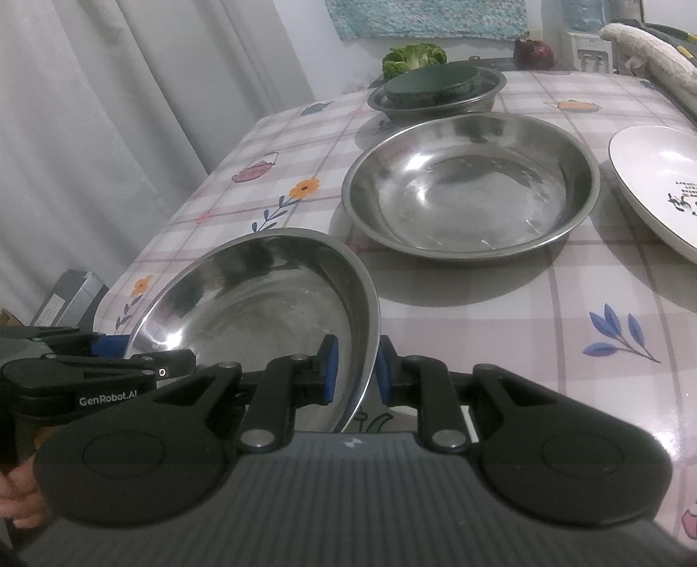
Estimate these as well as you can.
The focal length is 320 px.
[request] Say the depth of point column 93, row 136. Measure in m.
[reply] 0.837m, roughly.
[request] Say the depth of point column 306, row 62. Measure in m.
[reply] 1.538m, roughly.
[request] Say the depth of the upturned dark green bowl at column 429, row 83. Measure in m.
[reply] 0.311m, roughly.
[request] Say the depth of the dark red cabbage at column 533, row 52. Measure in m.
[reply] 0.482m, roughly.
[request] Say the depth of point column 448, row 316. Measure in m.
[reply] 0.181m, roughly.
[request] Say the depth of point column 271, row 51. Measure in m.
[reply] 1.451m, roughly.
